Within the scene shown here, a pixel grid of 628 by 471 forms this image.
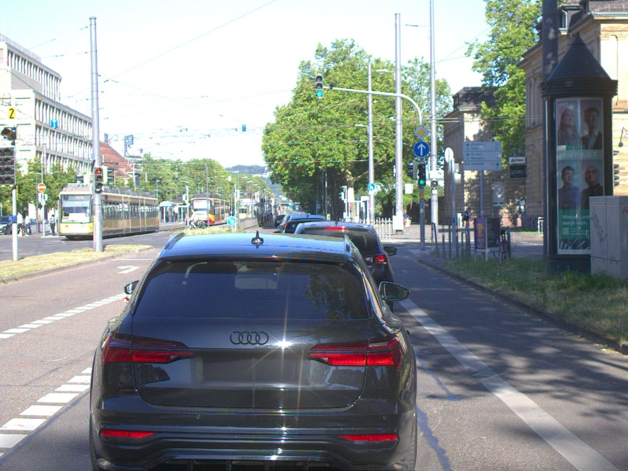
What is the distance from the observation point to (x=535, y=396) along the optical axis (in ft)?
39.4

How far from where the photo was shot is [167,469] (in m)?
6.84

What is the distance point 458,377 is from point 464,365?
3.29 ft

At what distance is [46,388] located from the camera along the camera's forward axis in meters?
11.8

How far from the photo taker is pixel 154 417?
694 cm

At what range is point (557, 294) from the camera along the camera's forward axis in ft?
76.5

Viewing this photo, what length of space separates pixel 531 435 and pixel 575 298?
13.1 metres

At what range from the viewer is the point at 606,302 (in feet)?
69.1

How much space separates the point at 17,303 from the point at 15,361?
858cm

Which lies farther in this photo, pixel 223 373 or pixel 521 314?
pixel 521 314

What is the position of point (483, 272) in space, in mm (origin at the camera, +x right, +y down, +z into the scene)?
(3950, 860, 31458)

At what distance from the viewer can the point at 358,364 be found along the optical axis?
6.91 metres

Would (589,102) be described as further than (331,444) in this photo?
Yes

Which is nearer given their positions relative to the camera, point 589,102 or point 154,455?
point 154,455

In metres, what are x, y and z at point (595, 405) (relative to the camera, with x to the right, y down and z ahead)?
(2.36, 1.41, 11.30)

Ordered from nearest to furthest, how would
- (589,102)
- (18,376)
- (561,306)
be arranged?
(18,376), (561,306), (589,102)

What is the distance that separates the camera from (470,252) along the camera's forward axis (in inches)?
1530

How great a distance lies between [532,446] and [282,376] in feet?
9.21

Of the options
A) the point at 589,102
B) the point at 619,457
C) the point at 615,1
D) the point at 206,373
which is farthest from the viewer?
the point at 615,1

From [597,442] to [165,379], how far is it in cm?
369

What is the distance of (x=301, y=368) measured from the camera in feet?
22.7

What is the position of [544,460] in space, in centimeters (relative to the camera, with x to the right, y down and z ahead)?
(148, 144, 867)

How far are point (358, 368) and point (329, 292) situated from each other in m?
0.45
